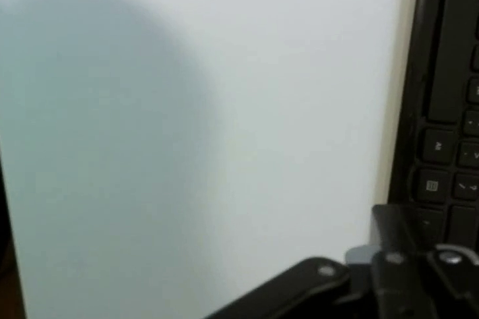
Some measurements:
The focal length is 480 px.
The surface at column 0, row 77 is 0.000 meters above the table.
